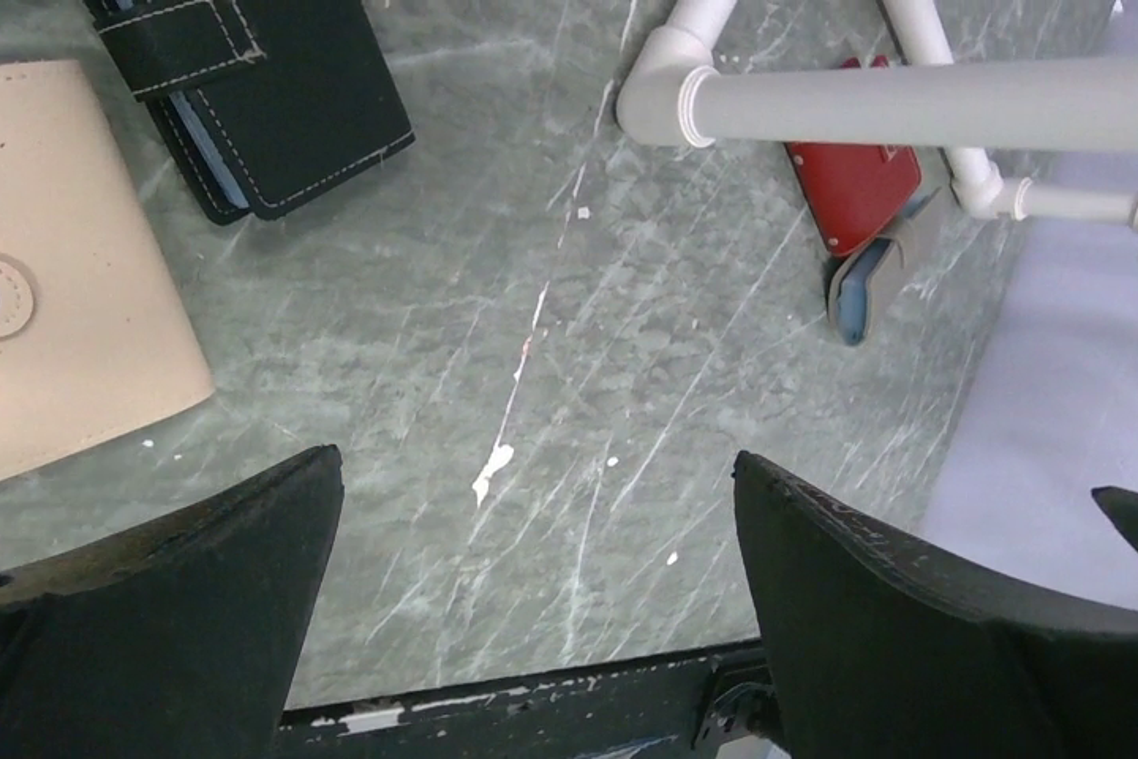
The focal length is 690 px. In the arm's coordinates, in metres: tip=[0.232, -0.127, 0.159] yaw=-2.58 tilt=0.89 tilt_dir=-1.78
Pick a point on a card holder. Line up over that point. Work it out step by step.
Card holder: pixel (49, 359)
Where the gripper would land: (289, 338)
Gap right in the image ≈ -0.075 m
Gap up in the image ≈ 0.010 m (measured in the arm's xy plane; from this camera angle, the point appears below the landing spot)
Image right, in the arm's axes = (cos(yaw), sin(yaw)) = (cos(-2.58), sin(-2.58)) = (-0.846, -0.533)
Image up, in the arm's axes = (-sin(yaw), cos(yaw)) = (0.533, -0.846)
Move = gap right · image right + gap up · image up = -0.075 · (-0.846, -0.533) + 0.010 · (0.533, -0.846) = (0.069, 0.032) m
Target = tip + move = (0.232, -0.127) + (0.069, 0.032) = (0.301, -0.095) m
Distance to move = √(0.069² + 0.032²) = 0.076 m
Lined up already (within 0.02 m)? 0.076 ≥ 0.02, so no
